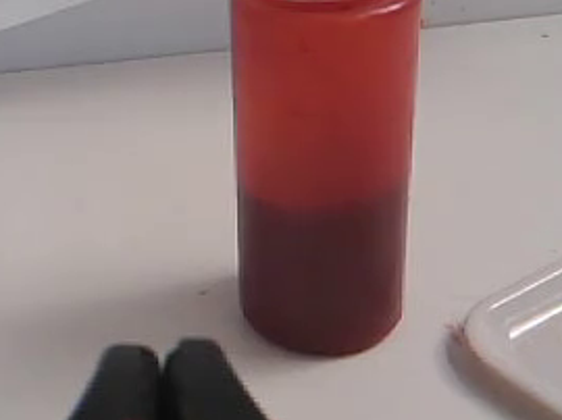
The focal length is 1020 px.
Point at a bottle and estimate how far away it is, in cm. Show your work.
Location: (327, 7)
Edge pixels: (233, 77), (413, 88)
Size in pixels = sqrt((413 - 233)^2 + (88 - 77)^2) = 180 px
Actual size ≈ 6.5 cm
Distance = focal length * actual size / size in pixels = 1020 * 6.5 / 180 = 36.8 cm
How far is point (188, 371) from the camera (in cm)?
11.0
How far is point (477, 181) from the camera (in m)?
0.51
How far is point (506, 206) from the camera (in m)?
0.49
